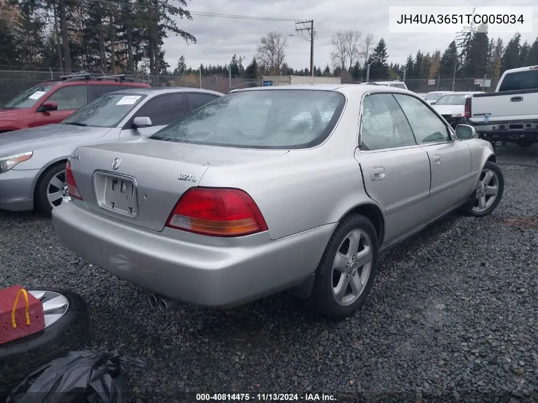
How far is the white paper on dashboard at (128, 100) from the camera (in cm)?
546.1
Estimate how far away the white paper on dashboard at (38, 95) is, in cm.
688.3
